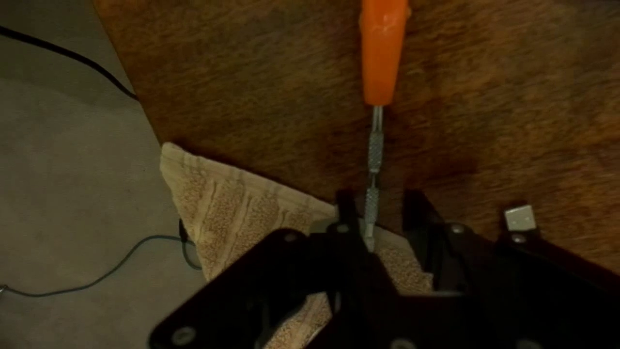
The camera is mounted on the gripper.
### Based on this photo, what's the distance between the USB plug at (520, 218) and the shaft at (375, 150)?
The distance is about 7.5cm.

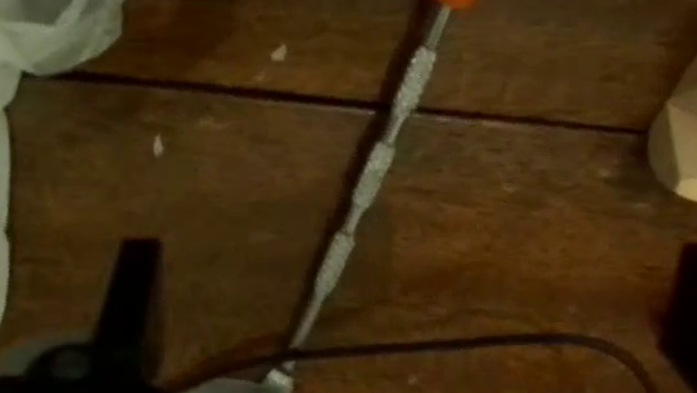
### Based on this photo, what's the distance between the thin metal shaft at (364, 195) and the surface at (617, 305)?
The distance is about 8.8cm.

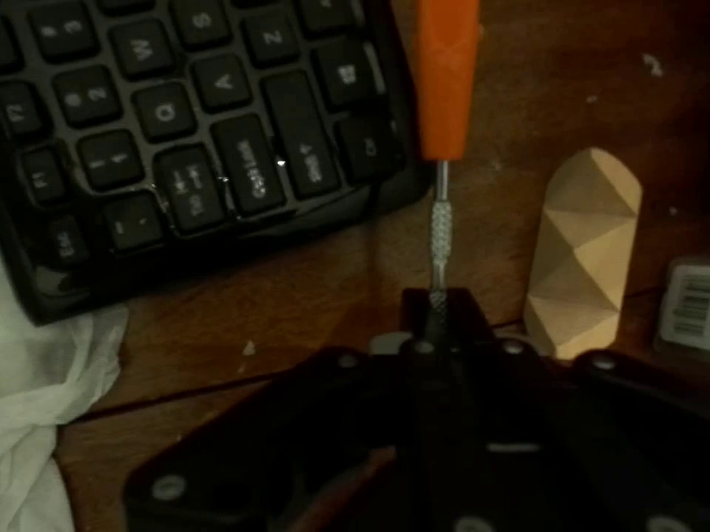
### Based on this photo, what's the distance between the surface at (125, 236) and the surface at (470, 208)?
The distance is about 12.4cm.

